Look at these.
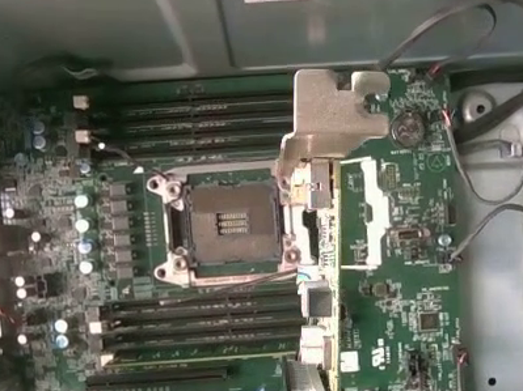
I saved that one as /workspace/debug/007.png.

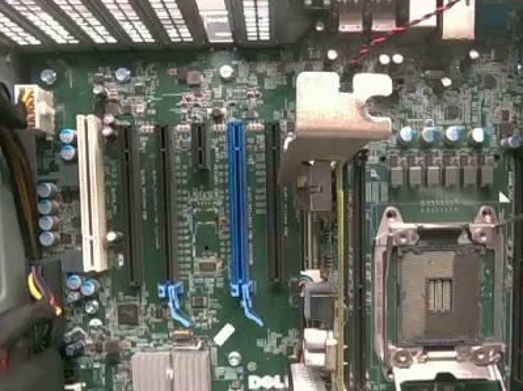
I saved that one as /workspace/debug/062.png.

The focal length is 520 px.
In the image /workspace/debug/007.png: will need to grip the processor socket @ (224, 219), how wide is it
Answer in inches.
3.1 inches
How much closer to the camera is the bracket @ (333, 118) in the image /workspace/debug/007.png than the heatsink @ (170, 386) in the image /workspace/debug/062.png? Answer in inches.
6.6 inches
